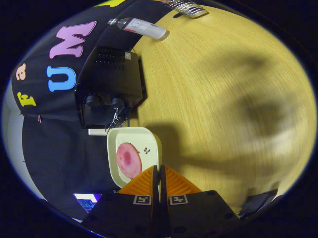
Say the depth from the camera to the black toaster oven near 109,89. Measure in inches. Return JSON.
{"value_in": 9.0}

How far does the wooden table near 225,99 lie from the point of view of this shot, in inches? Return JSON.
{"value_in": 5.3}

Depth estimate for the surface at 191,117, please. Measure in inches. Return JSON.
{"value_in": 7.5}

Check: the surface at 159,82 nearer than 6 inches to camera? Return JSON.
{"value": false}

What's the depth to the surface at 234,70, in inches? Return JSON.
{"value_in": 4.5}

